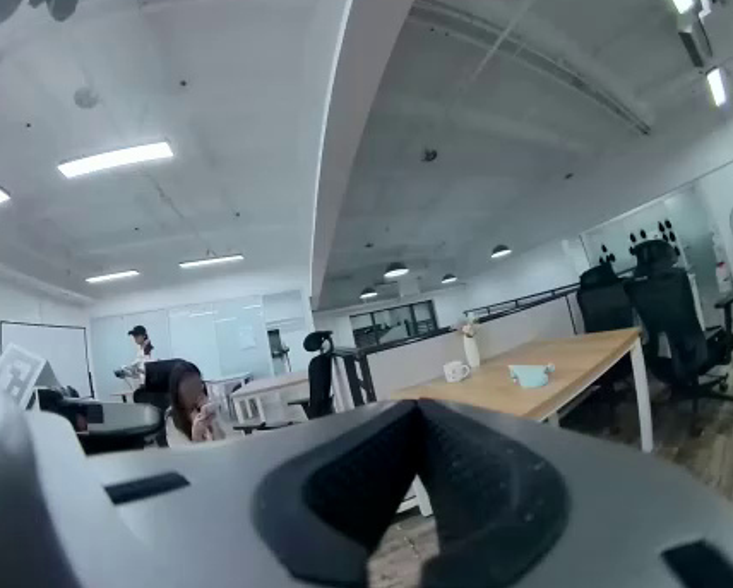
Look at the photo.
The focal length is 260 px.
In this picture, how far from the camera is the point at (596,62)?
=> 1.52 meters
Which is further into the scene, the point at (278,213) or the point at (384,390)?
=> The point at (278,213)
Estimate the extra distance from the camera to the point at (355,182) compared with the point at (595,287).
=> 2.41 meters
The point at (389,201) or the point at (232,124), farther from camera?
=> The point at (389,201)
